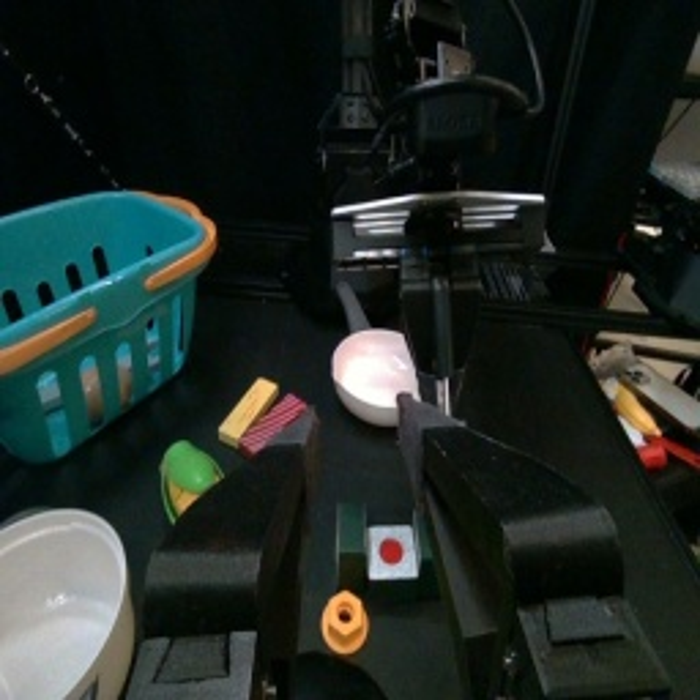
Is the distance from the camera to point (91,540) greater than the distance to point (179,365)? (Y/N) N
Point (97,575) is how far from the camera, in centimeters? 30.5
In terms of distance to the camera, which is greater: point (600,97) or point (157,324)? point (600,97)
How much farther away does point (277,395) sit than point (354,608), in centimeters? 17.1
